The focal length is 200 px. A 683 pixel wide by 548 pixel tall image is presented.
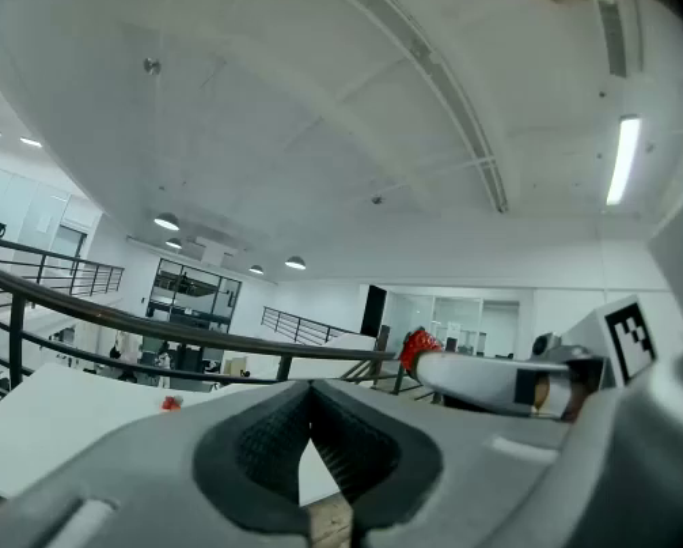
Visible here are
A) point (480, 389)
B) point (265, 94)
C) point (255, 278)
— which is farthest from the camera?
point (255, 278)

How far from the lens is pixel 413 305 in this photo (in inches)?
244.76

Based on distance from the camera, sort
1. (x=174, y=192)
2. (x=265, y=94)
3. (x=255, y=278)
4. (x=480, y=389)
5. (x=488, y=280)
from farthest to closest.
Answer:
(x=255, y=278)
(x=174, y=192)
(x=488, y=280)
(x=265, y=94)
(x=480, y=389)

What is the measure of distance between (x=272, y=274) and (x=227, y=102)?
226.96 inches

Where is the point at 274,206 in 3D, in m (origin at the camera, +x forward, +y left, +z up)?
(4.833, 1.628, 1.721)

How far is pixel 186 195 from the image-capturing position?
4.157 m

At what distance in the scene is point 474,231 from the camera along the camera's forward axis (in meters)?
3.623

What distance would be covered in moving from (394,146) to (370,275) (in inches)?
111.86

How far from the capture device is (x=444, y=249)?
12.961 feet

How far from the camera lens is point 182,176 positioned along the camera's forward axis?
348.1cm

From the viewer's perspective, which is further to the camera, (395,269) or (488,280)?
(395,269)

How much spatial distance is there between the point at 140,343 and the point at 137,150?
5767 millimetres

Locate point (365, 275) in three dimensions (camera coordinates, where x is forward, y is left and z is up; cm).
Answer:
(496.7, -59.0, -3.0)

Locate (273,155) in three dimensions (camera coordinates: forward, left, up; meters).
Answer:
(3.326, 1.176, 2.173)

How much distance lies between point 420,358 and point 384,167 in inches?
145.24

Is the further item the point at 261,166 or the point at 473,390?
the point at 261,166

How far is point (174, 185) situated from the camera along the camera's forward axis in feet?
12.173

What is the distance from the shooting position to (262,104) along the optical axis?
232.7cm

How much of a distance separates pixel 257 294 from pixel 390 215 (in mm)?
5444

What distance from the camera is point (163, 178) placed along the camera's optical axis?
3403 mm

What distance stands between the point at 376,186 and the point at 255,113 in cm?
244.5

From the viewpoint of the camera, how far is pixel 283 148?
10.410 feet

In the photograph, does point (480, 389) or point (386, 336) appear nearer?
point (480, 389)
